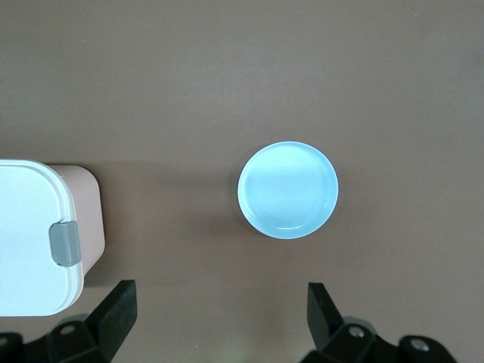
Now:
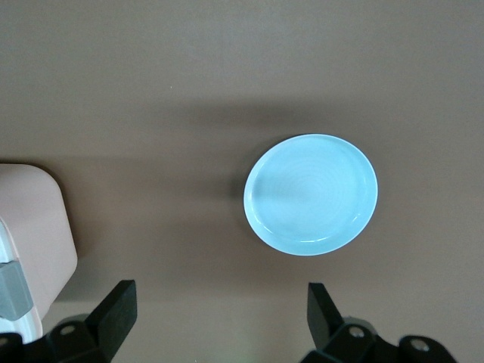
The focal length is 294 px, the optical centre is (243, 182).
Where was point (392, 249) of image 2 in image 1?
[356, 236]
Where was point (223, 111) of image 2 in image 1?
[223, 127]
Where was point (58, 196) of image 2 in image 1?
[97, 190]
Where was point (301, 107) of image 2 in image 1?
[278, 124]
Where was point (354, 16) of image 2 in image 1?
[311, 63]
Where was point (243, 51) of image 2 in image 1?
[237, 85]
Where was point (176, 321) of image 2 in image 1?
[181, 305]
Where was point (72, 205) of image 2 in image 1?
[106, 200]
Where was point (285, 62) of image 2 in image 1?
[266, 93]
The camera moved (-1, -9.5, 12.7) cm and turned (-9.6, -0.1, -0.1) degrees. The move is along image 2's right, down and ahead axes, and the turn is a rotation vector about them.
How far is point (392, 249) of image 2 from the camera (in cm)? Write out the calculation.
Same point in image 1: (356, 236)
Lens distortion: small
With the camera's turn undone = (356, 236) rotated by (9.6, 0.1, 0.1) degrees = (355, 186)
Parallax in y = 186 - 249 = -63 px
Pixels from centre = 186 - 182 = 4 px
Depth = (focal length · move down - pixels from centre · move ahead) / parallax = (294 · (-9.5) - 4 · 12.7) / (-63) = (-2793 - 50.8) / (-63) = -2843.8 / (-63) = 45.1 cm
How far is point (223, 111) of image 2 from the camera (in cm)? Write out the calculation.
Same point in image 1: (223, 127)
Lens distortion: small
With the camera's turn undone = (223, 127) rotated by (9.6, 0.1, 0.1) degrees = (223, 74)
Parallax in y = 74 - 111 = -37 px
Pixels from centre = 74 - 182 = -108 px
Depth = (focal length · move down - pixels from centre · move ahead) / parallax = (294 · (-9.5) - (-108) · 12.7) / (-37) = (-2793 - (-1371.6)) / (-37) = -1421.4 / (-37) = 38.4 cm
